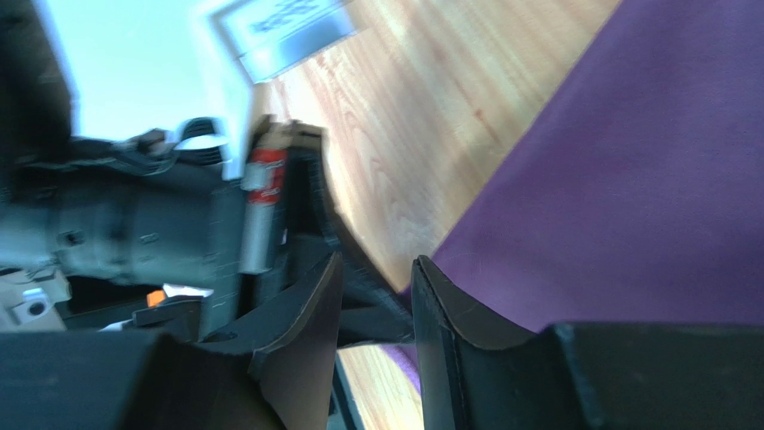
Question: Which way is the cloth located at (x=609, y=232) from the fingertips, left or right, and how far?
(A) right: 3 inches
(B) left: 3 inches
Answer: (A) right: 3 inches

